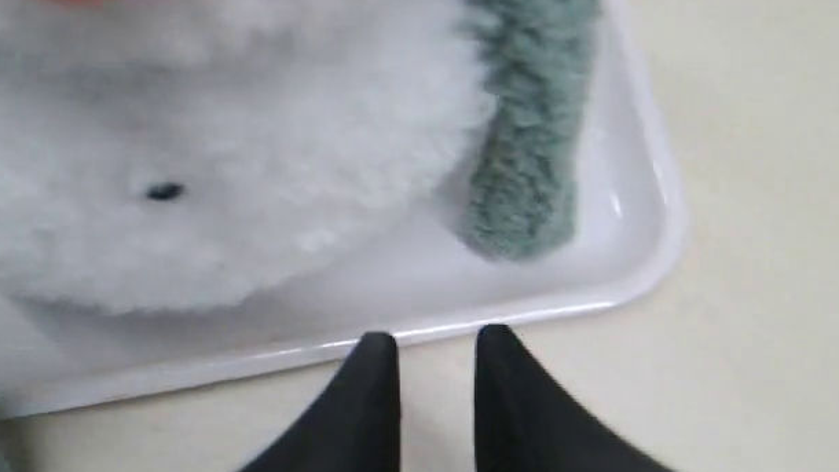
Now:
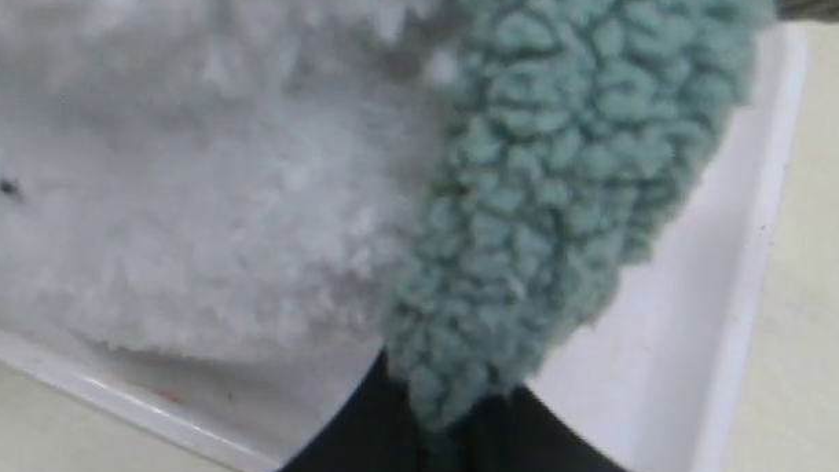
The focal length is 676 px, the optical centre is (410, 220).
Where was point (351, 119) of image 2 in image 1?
out of view
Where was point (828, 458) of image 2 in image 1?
[332, 308]
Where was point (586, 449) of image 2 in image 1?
on the gripper
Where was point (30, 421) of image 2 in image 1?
out of view
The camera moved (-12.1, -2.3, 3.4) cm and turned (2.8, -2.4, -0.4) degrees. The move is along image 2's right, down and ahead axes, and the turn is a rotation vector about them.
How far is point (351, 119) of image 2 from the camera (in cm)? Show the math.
Match in image 1: out of view, so can't triangulate
Depth ≈ 9.0 cm
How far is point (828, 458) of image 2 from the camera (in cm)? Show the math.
Match in image 1: (332, 308)
Lens distortion: small
Without the rotation = (332, 308) rotated by (-2.8, 2.4, 0.4) degrees = (359, 341)
Disparity in x = 359 - 828 = -469 px
Pixels from centre = 359 - 410 = -51 px
Depth = (focal length × move right - pixels from centre × move ahead) / disparity = (676 × (-12.1) - (-51) × 3.4) / (-469) = (-8179.6 - (-173.4)) / (-469) = -8006.2 / (-469) = 17.1 cm
